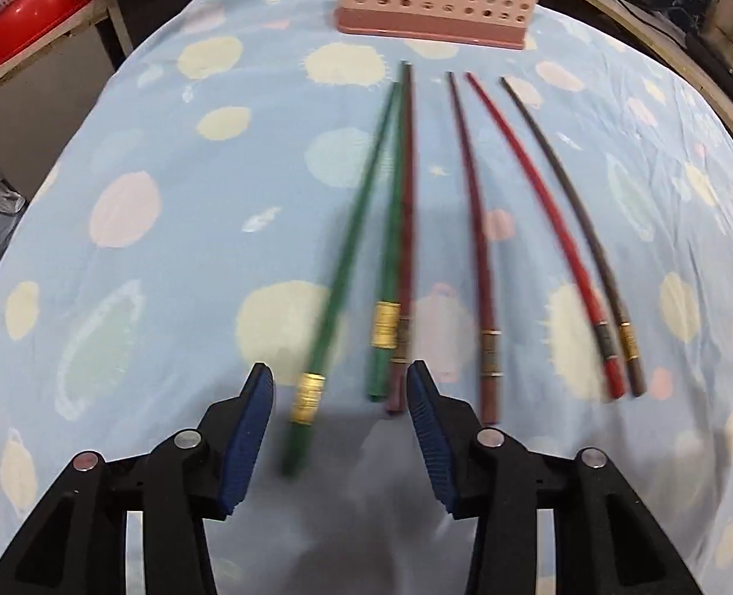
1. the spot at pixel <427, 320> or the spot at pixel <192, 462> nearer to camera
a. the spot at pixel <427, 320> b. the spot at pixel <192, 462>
b
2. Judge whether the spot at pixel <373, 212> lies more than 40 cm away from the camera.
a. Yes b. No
b
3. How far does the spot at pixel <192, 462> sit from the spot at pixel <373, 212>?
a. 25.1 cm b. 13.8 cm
b
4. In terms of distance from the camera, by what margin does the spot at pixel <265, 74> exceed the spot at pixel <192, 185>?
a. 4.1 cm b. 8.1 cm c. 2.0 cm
a
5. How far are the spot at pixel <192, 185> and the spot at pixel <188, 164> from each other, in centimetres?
1.7 cm
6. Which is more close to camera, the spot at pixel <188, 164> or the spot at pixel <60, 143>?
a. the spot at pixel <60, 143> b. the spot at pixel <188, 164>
b
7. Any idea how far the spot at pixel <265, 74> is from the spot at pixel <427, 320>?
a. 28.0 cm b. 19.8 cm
b
